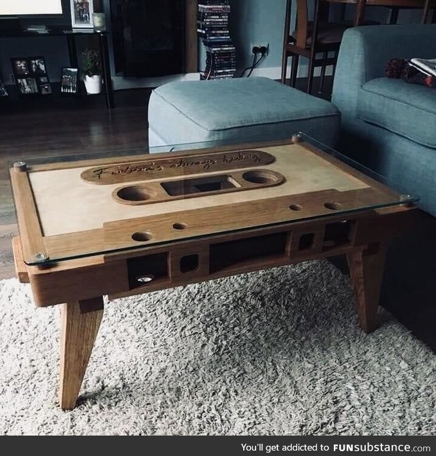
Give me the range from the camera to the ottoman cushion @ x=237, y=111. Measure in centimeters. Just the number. 303.5
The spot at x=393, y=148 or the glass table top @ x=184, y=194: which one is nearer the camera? glass table top @ x=184, y=194
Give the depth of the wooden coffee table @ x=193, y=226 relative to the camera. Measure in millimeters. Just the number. 2049
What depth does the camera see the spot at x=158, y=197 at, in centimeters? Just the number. 221.9
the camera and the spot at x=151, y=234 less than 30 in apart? No
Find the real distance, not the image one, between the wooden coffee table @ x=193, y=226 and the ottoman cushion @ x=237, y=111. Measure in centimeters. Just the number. 109.1
